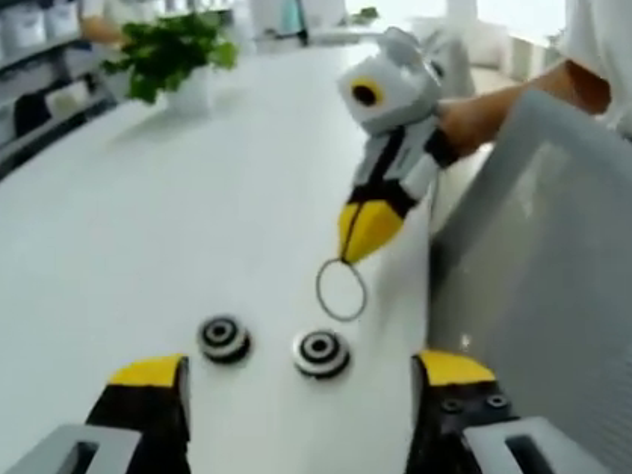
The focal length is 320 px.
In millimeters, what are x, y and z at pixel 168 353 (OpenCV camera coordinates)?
(-126, 105, 247)

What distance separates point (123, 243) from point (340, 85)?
0.331 meters

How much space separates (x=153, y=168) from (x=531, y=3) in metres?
5.601

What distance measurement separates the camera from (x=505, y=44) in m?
3.715

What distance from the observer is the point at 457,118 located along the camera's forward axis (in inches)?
10.85

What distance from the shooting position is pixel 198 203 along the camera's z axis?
43.0 centimetres

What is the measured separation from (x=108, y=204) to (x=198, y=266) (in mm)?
262

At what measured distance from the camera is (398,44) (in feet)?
0.702

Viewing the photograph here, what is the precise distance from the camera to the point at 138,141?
0.685 metres

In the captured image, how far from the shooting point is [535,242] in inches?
7.96

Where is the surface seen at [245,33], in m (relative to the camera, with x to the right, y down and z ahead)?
(-0.925, -2.745, 3.659)

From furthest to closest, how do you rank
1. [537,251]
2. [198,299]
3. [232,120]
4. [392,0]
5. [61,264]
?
[392,0]
[232,120]
[61,264]
[198,299]
[537,251]

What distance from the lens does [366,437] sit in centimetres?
18.9

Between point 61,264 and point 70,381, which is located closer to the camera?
point 70,381

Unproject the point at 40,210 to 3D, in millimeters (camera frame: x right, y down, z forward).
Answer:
(-547, -38, 466)

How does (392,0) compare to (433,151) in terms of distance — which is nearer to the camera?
(433,151)

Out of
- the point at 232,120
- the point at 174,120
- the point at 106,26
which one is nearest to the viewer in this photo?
the point at 232,120

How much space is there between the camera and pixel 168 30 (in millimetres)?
609

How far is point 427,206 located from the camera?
1.260ft

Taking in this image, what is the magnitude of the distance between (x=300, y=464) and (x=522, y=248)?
8.83 inches

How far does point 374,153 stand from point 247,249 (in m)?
0.172

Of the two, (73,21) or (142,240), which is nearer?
(142,240)

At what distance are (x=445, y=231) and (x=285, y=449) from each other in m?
0.262
